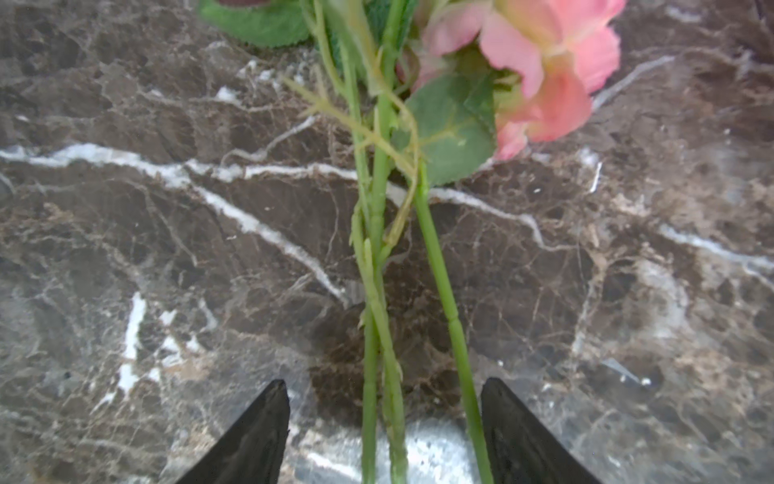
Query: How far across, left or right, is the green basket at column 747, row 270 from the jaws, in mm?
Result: not visible
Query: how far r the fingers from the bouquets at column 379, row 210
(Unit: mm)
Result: 62 mm
